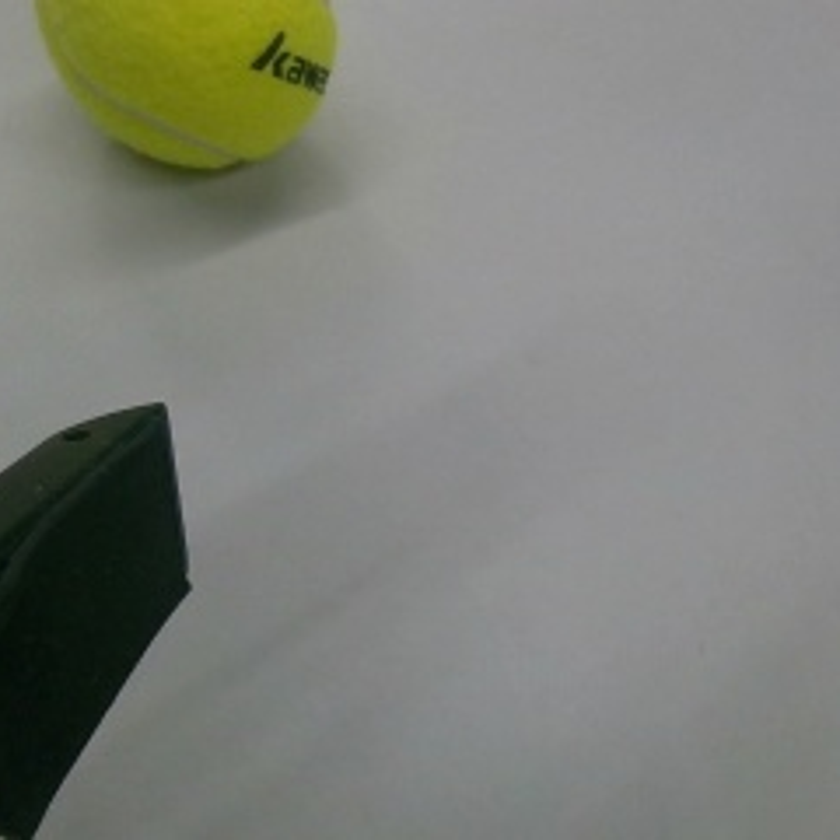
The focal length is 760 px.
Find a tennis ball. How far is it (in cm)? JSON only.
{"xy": [190, 75], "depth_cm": 15.7}
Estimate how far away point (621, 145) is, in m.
0.25
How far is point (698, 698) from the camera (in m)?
0.17
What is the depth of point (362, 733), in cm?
14.9
